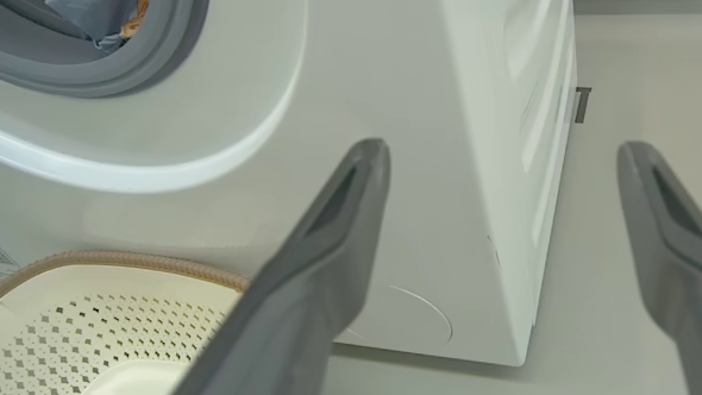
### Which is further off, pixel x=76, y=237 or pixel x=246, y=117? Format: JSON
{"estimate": "pixel x=76, y=237"}

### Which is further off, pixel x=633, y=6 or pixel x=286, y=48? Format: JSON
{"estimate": "pixel x=633, y=6"}

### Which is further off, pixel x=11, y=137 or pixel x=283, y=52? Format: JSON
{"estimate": "pixel x=11, y=137"}

